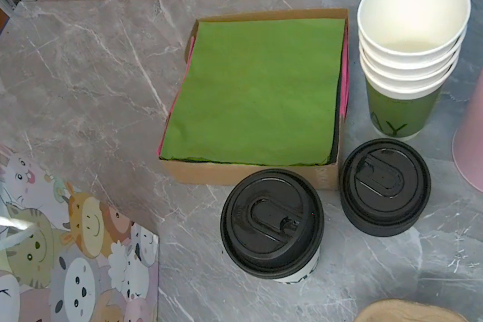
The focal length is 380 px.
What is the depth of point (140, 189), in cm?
49.3
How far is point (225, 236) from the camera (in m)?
0.320
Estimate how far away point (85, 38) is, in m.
0.631
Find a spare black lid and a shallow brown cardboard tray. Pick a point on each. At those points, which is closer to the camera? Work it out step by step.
Spare black lid: at (384, 184), depth: about 37.0 cm
Shallow brown cardboard tray: at (195, 173), depth: about 44.8 cm
Comparison: 37.0 < 44.8
Answer: spare black lid
